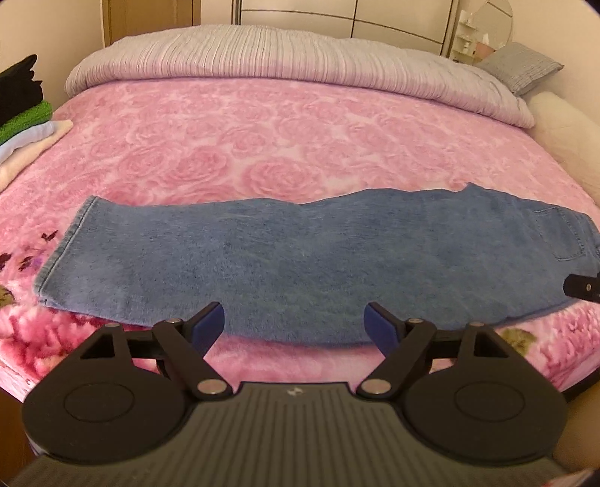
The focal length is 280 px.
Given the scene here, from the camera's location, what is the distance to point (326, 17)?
5.093 feet

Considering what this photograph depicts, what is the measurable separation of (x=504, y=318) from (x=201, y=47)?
1.045 meters

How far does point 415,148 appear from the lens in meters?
0.556

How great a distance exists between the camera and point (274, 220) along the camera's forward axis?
12.22 inches

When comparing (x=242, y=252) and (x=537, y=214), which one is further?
(x=537, y=214)

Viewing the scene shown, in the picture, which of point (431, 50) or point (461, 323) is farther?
point (431, 50)

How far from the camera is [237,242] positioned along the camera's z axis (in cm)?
28.2

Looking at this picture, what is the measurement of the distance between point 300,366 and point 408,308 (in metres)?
0.117

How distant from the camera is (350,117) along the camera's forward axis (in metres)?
0.622

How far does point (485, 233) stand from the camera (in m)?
0.342

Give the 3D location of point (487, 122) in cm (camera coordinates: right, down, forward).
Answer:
(75.6, -46.3, 84.9)

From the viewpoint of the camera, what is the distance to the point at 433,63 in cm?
85.8

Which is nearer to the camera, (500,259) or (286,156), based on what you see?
(500,259)

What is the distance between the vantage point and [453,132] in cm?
67.2

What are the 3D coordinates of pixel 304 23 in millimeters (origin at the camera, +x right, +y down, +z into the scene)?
(60, -1561, 1585)

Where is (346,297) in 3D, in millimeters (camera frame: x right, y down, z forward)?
(47, 55, 257)

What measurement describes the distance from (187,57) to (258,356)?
91.4 centimetres

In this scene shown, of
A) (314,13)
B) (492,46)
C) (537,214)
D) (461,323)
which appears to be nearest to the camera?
(461,323)

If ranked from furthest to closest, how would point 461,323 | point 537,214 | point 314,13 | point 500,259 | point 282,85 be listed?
point 314,13, point 282,85, point 537,214, point 500,259, point 461,323

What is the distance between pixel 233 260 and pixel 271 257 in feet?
0.126

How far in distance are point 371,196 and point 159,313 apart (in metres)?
0.270

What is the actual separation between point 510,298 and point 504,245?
0.339 feet

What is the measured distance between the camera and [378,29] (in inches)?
62.97
